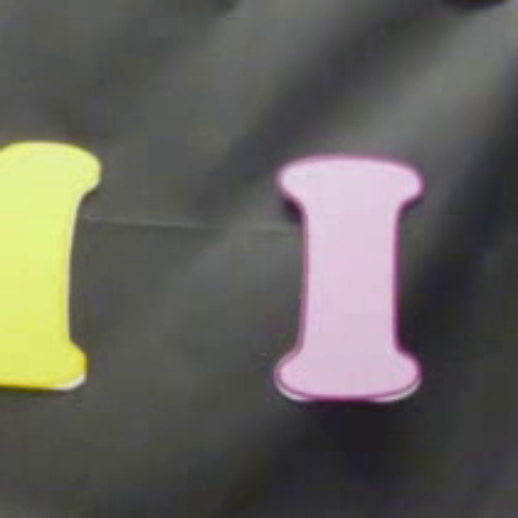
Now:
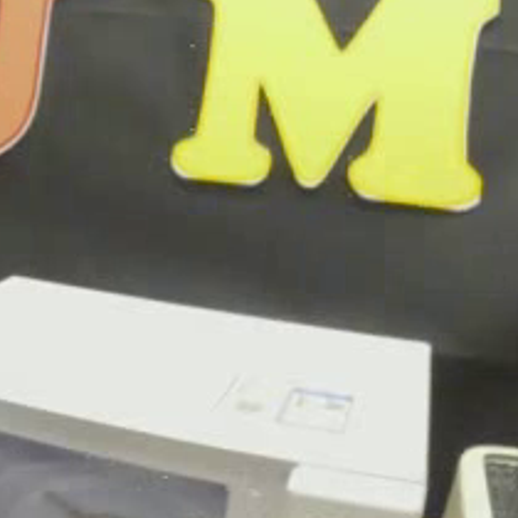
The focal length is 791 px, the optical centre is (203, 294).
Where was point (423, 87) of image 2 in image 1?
[21, 266]
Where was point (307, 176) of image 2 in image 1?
out of view
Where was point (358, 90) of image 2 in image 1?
out of view
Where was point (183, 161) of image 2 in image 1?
out of view
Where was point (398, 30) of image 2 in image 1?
out of view
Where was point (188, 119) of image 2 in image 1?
out of view
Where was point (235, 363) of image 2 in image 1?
out of view
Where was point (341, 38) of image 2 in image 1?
out of view
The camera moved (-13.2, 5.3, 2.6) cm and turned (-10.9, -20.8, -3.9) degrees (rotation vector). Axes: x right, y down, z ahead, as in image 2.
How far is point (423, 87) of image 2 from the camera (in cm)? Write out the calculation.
Match in image 1: (21, 266)
Lens distortion: too large to triangulate
Depth by eye: about 88.1 cm
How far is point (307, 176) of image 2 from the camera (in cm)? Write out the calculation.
Match in image 1: out of view, so can't triangulate
Depth by eye: about 92.1 cm
